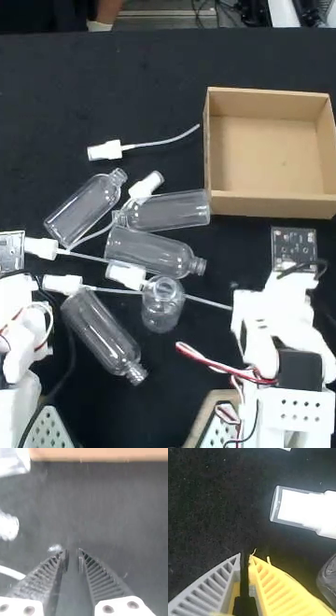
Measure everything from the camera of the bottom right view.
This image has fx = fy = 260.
* **the surface at <255, 540> → the surface at <262, 476> length (millimetres):** 33
* **estimated depth of the surface at <174, 536> (millimetres):** 131
* **the surface at <193, 534>–the surface at <245, 599> distance (millimetres):** 43
* **the surface at <245, 599> depth value (millimetres):** 136
* **range to the surface at <298, 482> (millimetres):** 132
